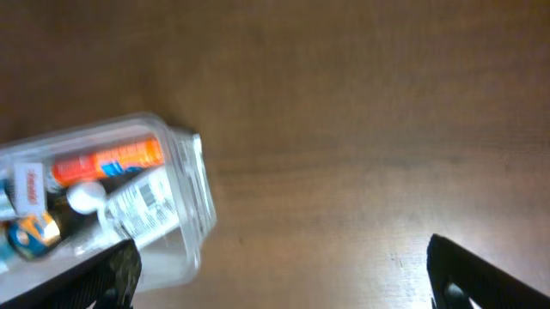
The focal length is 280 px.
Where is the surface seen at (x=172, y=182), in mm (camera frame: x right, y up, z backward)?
(-76, -22, -212)

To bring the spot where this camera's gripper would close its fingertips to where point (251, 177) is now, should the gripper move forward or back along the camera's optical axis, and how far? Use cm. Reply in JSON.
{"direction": "forward", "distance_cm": 21.2}

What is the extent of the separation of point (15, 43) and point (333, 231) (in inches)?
16.50

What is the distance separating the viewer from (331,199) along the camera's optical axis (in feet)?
0.991

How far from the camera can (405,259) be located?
300 mm

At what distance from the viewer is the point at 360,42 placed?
0.941 feet

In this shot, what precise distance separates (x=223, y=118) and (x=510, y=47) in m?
0.301

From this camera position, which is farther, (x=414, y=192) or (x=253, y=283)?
(x=253, y=283)

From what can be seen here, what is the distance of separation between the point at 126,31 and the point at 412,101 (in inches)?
12.50

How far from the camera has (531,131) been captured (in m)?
0.280

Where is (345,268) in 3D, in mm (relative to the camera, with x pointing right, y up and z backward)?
(80, -127, -307)

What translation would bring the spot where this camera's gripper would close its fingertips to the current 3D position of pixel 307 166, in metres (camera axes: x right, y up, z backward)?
(0.038, 0.021, -0.206)

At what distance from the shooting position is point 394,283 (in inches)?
11.95

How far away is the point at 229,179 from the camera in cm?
30.9

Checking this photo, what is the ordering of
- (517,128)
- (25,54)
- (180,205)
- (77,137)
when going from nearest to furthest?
(180,205) < (77,137) < (517,128) < (25,54)

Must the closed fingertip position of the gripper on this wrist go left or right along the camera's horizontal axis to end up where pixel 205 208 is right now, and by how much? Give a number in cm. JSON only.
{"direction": "left", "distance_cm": 6.6}

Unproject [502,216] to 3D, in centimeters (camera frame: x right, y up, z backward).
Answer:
(24.0, -6.6, -28.9)

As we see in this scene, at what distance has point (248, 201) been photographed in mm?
309

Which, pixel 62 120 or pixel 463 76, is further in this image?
pixel 62 120

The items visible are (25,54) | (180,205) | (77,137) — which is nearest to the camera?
(180,205)

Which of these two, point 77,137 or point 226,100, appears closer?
point 77,137

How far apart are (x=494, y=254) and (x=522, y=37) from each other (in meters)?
0.223

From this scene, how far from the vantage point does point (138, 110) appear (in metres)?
0.311

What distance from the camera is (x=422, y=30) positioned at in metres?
0.281

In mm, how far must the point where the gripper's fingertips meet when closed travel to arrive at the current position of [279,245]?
227

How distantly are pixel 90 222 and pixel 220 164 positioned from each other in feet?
0.507

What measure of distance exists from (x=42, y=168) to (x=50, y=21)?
169 millimetres
